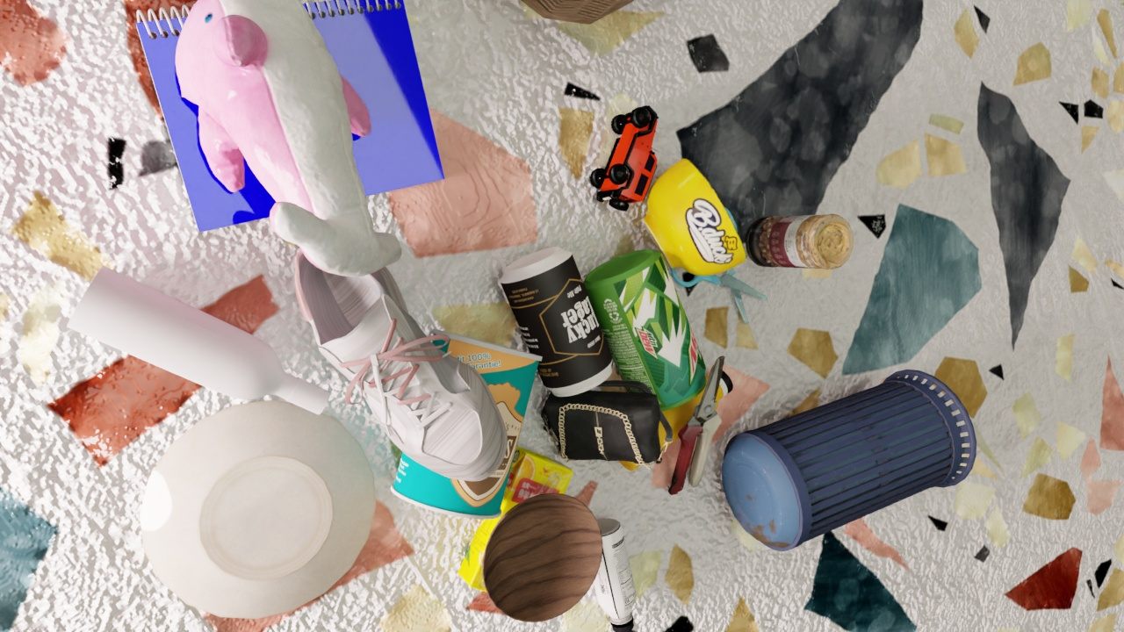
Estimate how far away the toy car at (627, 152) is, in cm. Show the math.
Edge pixels: (650, 107), (610, 206)
Actual size ≈ 10.5 cm
Size in the image = sqrt((650 - 610)^2 + (206 - 107)^2) = 107 px
Focal length ≈ 810 px
Depth = focal length * actual size / size in the image = 810 * 10.5 / 107 = 79.5 cm
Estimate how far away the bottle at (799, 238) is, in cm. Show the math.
Edge pixels: (746, 241), (853, 241)
Actual size ≈ 11.3 cm
Size in the image = 853 - 746 = 107 px
Depth = focal length * actual size / size in the image = 810 * 11.3 / 107 = 85.5 cm
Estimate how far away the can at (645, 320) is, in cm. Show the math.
Edge pixels: (618, 256), (676, 407)
Actual size ≈ 15.9 cm
Size in the image = sqrt((676 - 618)^2 + (407 - 256)^2) = 162 px
Depth = focal length * actual size / size in the image = 810 * 15.9 / 162 = 79.5 cm
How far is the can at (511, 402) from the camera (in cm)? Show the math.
Edge pixels: (487, 343), (443, 512)
Actual size ≈ 15.4 cm
Size in the image = sqrt((487 - 443)^2 + (512 - 343)^2) = 175 px
Depth = focal length * actual size / size in the image = 810 * 15.4 / 175 = 71.3 cm
